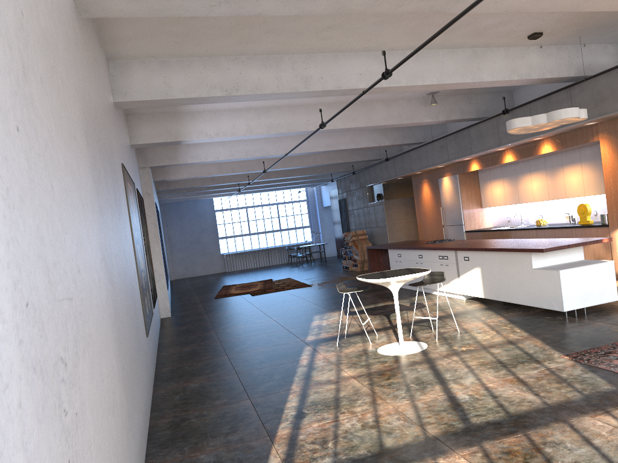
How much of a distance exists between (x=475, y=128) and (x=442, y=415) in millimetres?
8115

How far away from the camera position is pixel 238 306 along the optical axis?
12.6 metres

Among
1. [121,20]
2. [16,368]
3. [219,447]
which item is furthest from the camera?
[121,20]

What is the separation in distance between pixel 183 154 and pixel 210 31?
6.67 meters

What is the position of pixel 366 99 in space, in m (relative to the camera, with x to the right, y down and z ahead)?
(0.68, -2.81, 10.41)

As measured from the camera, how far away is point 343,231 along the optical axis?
67.2ft

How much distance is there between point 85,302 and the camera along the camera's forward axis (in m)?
2.52

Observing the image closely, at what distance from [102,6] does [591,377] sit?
504 cm

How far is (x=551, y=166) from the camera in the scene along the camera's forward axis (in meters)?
10.7

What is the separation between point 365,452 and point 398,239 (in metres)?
12.9

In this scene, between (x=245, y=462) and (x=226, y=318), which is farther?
(x=226, y=318)

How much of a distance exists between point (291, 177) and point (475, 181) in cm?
784

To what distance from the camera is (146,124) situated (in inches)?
369

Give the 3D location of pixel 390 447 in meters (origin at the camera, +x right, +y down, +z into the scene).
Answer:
(0.42, 1.48, 3.87)

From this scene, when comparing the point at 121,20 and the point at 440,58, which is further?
the point at 440,58

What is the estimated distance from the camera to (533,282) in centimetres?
754

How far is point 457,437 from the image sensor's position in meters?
3.88

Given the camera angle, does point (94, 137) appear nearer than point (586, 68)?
Yes

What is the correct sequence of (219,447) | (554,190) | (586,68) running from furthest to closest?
1. (554,190)
2. (586,68)
3. (219,447)

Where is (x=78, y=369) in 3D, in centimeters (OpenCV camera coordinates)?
(-101, 51, 213)

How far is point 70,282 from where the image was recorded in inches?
87.5

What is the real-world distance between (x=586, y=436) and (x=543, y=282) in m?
3.95

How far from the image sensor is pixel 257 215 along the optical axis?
26073mm
